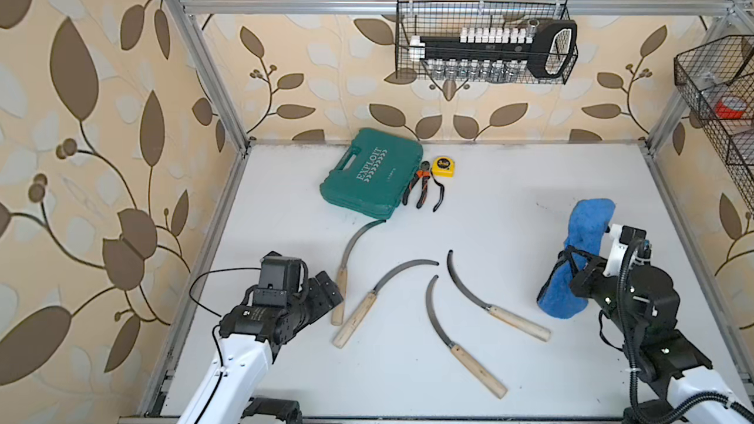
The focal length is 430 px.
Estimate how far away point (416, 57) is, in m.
0.86
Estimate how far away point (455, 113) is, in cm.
119.9
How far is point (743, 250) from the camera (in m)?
0.94
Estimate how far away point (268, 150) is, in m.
1.23
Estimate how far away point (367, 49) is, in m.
1.03
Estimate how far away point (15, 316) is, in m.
0.58
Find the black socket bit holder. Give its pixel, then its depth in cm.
(548, 48), 85.3 cm
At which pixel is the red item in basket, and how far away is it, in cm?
(731, 106), 82.2 cm
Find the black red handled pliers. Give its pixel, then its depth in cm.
(425, 174), 114.4 cm
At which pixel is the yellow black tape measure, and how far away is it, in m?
(443, 166), 1.147 m
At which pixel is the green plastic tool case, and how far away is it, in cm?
(372, 174), 109.1 cm
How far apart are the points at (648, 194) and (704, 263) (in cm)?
20.7
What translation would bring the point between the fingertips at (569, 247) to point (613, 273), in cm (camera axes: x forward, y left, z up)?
-9.6, -4.1, -3.1
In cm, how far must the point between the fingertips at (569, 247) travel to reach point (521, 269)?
17.5
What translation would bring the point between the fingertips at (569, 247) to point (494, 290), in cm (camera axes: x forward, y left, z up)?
11.8, 12.2, -11.0
